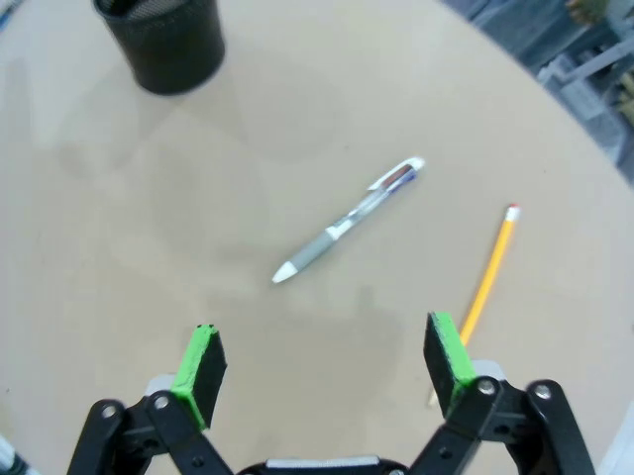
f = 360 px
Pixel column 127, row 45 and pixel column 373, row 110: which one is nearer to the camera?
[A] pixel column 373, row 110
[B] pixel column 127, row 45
[B]
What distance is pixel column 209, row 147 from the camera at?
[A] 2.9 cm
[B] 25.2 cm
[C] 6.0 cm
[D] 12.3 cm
[B]
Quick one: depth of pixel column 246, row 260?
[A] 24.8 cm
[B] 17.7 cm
[A]
